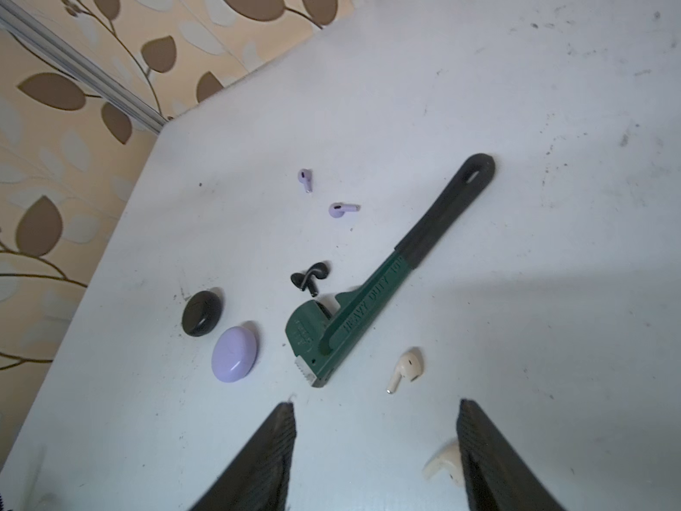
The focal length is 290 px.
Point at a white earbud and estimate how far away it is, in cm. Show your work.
Location: (410, 368)
Opposite edges: (389, 382), (419, 358)
Size in the image = sqrt((419 - 389)^2 + (382 - 358)^2) = 38 px
Actual size ≈ 2.9 cm
Distance from the camera = focal length * actual size / size in the image = 290 * 2.9 / 38 = 22.1 cm
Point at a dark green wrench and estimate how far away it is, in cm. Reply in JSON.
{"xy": [324, 336], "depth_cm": 23.5}
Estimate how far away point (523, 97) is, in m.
0.258
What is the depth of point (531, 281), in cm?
19.8
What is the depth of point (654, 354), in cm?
15.7
